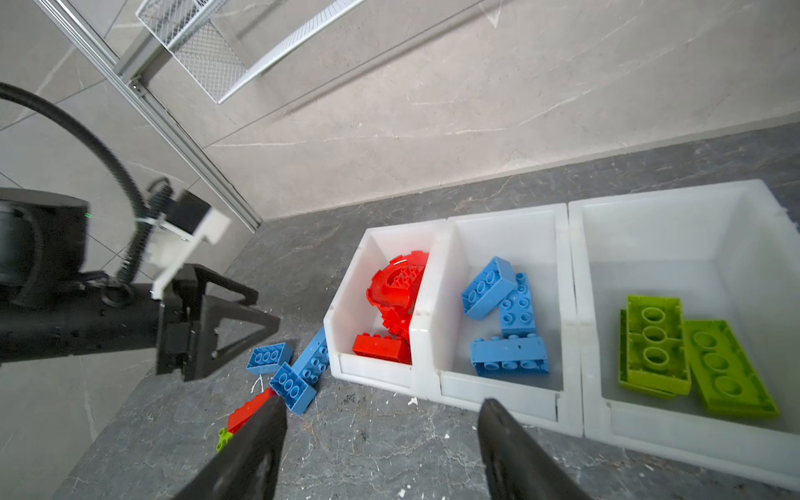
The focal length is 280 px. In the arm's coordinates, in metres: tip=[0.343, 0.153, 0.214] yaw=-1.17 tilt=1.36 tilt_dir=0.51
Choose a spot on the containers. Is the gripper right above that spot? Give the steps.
Containers: at (573, 259)
Where the gripper would land: below the picture
Gap right in the picture ≈ 0.120 m
Gap up in the picture ≈ 0.129 m
Picture right, in the arm's axes = (cos(yaw), sin(yaw)) = (cos(-1.17), sin(-1.17)) = (0.390, -0.921)
Picture up, in the arm's axes = (-sin(yaw), cos(yaw)) = (0.921, 0.390)
Move = gap right × picture right + gap up × picture up = 0.120 × (0.390, -0.921) + 0.129 × (0.921, 0.390) = (0.166, -0.060) m
Target = tip + move = (0.343, 0.153) + (0.166, -0.060) = (0.509, 0.093) m
Distance to move = √(0.166² + (-0.060)²) = 0.177 m
Lined up (within 0.02 m)? 0.177 ≥ 0.02, so no
